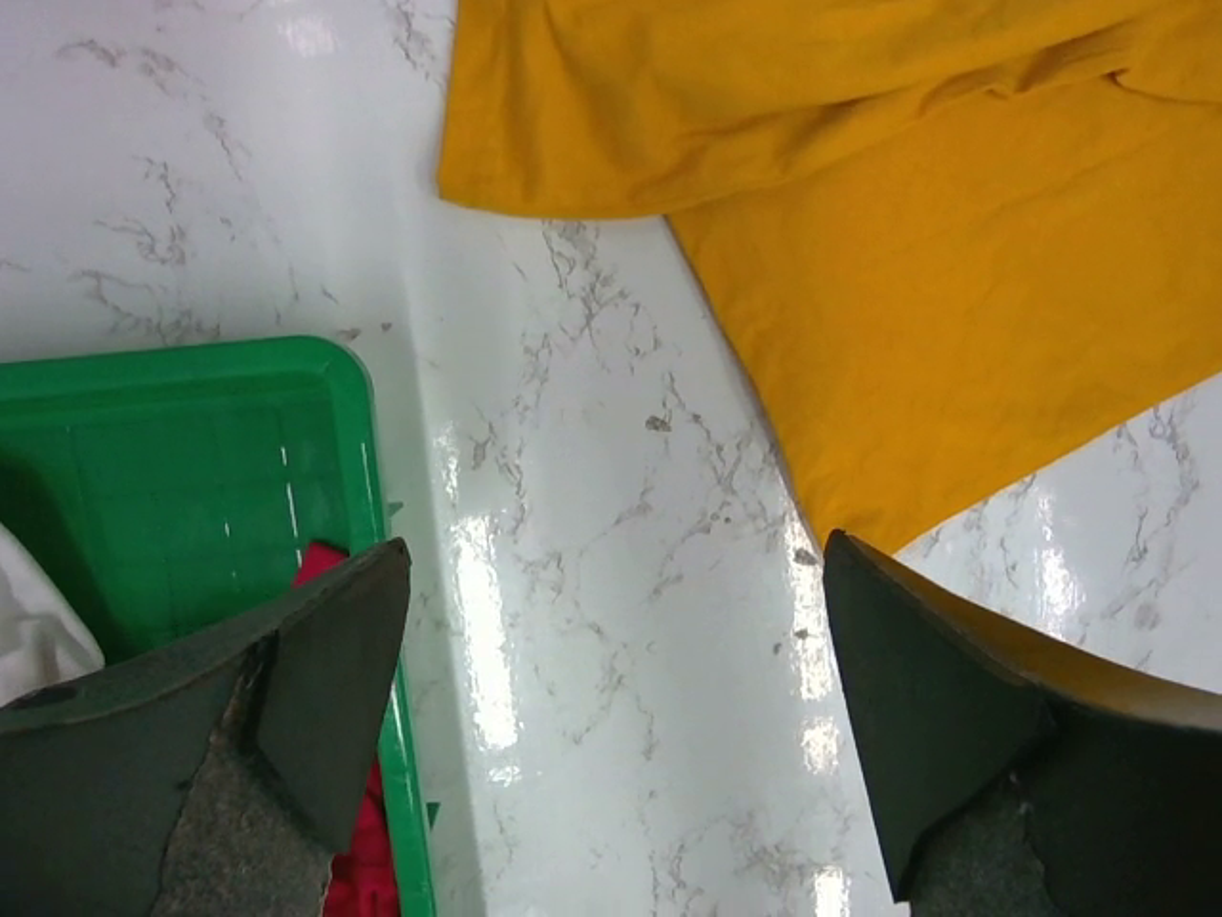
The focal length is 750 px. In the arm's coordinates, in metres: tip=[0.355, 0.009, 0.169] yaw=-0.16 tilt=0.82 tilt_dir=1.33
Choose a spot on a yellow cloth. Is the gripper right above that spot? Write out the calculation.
Yellow cloth: at (944, 209)
Spot straight below the gripper: (585, 483)
Offset right in the picture ~ 0.147 m
Offset up in the picture ~ 0.111 m
Picture right, in the arm's axes = (cos(yaw), sin(yaw)) = (cos(-0.16), sin(-0.16)) = (0.987, -0.159)
Picture up, in the arm's axes = (-sin(yaw), cos(yaw)) = (0.159, 0.987)
Move = offset right * picture right + offset up * picture up = 0.147 * (0.987, -0.159) + 0.111 * (0.159, 0.987) = (0.163, 0.086) m
Target = tip + move = (0.355, 0.009) + (0.163, 0.086) = (0.518, 0.095) m
Distance to move = sqrt(0.163**2 + 0.086**2) = 0.184 m
Lined up (within 0.02 m)? 0.184 >= 0.02, so no
